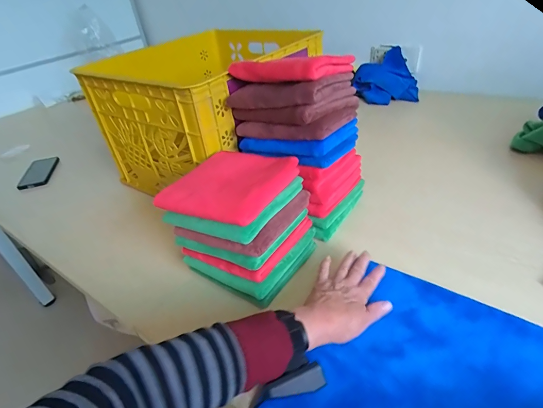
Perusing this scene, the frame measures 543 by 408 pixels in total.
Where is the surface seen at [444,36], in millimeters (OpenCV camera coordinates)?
(643, -622, 1227)

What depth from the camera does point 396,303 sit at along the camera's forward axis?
0.473m

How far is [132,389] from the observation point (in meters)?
0.280

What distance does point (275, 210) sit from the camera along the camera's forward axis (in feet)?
1.598

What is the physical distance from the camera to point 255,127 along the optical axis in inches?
23.39

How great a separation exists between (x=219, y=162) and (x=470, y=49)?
3.769ft

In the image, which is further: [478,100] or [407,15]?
[407,15]

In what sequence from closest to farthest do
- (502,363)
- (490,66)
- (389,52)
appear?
(502,363) < (490,66) < (389,52)

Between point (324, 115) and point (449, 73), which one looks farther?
point (449, 73)

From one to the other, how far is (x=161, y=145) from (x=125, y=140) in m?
0.117

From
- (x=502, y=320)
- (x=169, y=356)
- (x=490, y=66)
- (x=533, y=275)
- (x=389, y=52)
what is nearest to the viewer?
(x=169, y=356)

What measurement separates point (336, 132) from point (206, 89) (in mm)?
237

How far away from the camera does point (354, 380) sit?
15.66 inches

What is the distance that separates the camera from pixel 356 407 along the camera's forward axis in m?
0.376

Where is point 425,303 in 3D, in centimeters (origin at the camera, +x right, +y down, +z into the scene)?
(22.1, 14.3, 47.3)

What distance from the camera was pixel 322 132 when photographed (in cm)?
51.9

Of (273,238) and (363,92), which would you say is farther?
(363,92)

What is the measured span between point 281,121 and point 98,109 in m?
0.479

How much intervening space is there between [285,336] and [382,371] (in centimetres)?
13.7

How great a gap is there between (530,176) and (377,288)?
1.782 feet

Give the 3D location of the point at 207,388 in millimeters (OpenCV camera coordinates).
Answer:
(-61, 175, 314)

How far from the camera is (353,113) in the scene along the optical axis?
0.622 m

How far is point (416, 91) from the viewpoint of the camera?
4.058 ft
